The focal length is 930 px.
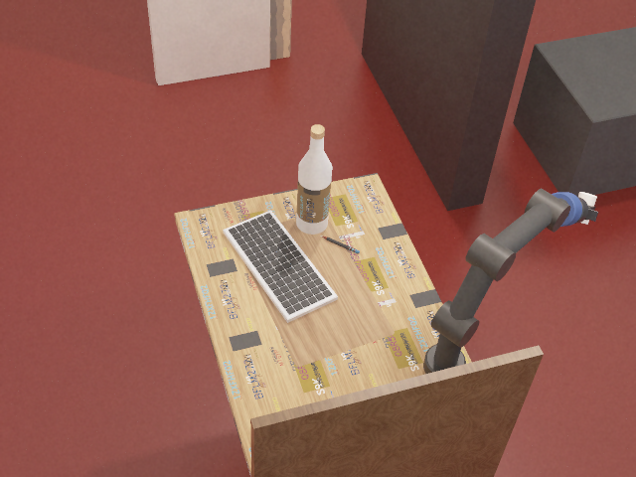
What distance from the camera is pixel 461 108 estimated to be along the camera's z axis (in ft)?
9.695

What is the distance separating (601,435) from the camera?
2.696 m

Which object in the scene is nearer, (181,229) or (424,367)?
(424,367)

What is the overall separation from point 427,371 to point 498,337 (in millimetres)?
1010

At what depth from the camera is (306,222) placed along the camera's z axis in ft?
7.172

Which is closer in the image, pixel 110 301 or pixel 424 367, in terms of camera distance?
pixel 424 367

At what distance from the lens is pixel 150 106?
3.535 meters

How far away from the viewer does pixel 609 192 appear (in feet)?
10.984

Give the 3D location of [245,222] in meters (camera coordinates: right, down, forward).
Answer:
(-0.171, -0.039, 2.212)

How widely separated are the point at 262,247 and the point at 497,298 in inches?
44.02

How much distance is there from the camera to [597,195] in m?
3.335

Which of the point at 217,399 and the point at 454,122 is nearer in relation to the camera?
the point at 217,399

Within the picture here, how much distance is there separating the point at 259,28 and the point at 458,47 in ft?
3.166

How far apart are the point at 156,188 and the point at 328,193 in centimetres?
127.1

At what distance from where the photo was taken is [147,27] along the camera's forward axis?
3.855 meters

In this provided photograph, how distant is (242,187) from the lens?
3.281 m

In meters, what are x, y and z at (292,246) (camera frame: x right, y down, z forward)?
(-0.059, 0.020, 2.164)
